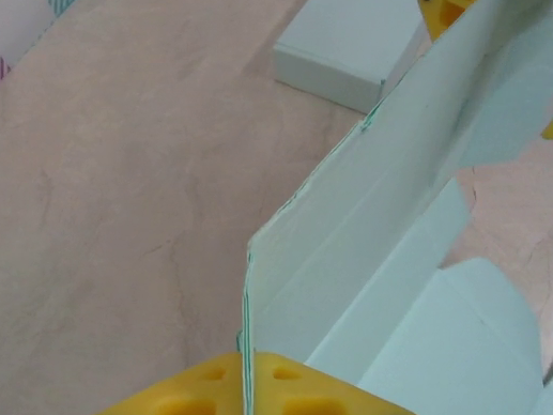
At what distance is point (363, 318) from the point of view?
228 millimetres

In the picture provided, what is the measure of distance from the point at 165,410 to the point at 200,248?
0.860 ft

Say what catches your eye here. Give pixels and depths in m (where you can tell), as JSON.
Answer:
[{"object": "closed carton", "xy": [348, 34], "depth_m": 0.370}, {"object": "raised panel", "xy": [423, 142]}]

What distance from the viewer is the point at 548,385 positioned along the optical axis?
0.273 meters

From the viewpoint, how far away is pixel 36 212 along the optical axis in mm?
346

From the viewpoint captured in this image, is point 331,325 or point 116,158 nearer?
point 331,325

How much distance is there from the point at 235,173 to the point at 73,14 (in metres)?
0.294

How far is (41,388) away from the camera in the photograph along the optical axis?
0.918 feet

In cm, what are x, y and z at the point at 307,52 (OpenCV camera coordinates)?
(2.6, -13.2, 36.6)

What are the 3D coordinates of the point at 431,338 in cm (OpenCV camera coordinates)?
(9.4, 7.9, 25.8)

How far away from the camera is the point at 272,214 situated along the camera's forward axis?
1.114ft

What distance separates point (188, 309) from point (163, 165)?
5.21 inches

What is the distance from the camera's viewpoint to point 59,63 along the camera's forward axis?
429 mm

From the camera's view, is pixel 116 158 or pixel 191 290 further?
pixel 116 158

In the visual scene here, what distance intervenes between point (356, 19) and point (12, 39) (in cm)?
35.8

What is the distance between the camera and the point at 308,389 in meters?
0.073

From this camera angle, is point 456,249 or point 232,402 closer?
point 232,402

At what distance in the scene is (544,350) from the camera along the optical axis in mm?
286
